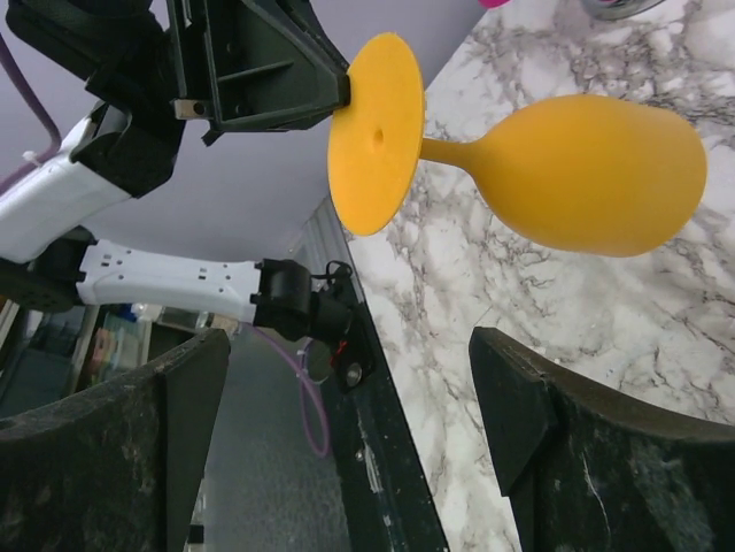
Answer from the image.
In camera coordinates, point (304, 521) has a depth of 56.8 cm.
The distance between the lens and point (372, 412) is 54.1 cm.
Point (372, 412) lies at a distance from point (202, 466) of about 43.4 cm.
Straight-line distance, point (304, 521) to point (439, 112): 58.1 cm.
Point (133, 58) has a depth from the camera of 28.7 cm.
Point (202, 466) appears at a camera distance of 12.4 cm.
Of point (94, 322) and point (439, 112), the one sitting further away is point (94, 322).
